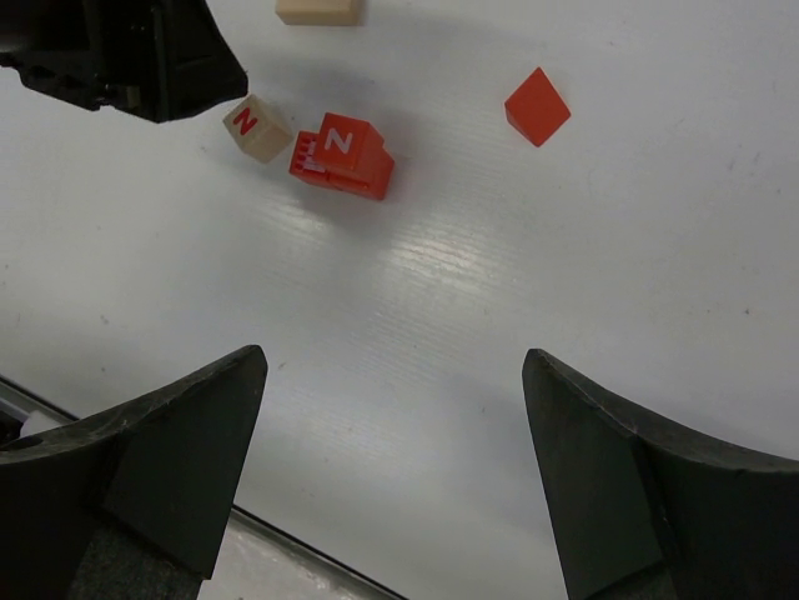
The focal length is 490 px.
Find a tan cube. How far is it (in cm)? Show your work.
Location: (256, 125)
Edges: (239, 147), (277, 112)
Apparent size = √((277 - 239)² + (147 - 112)²) = 52 px
Physical size ≈ 3.8 cm
Distance = focal length · physical size / apparent size = 490 · 3.8 / 52 = 35.8 cm
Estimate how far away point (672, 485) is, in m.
0.06
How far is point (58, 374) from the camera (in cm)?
40.4
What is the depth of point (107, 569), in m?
0.07
